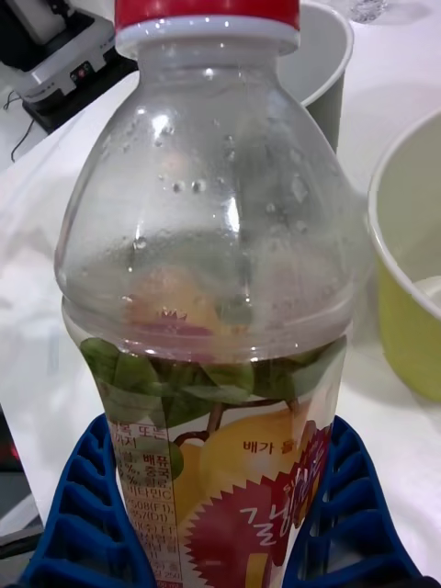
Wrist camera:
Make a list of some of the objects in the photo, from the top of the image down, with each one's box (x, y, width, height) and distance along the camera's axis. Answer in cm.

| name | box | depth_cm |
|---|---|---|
| black and gray machine | [0, 0, 137, 132] | 195.5 |
| gray paper cup | [277, 2, 77, 149] | 39.4 |
| yellow-green paper cup | [368, 111, 73, 290] | 29.6 |

